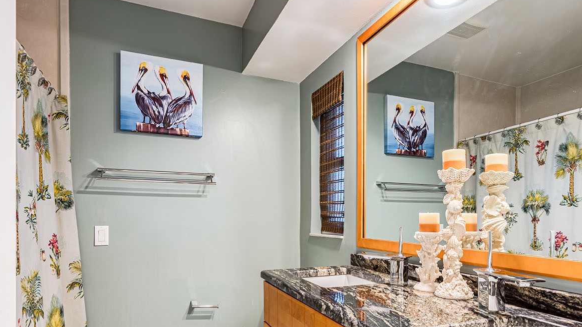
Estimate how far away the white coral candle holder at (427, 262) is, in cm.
141.2
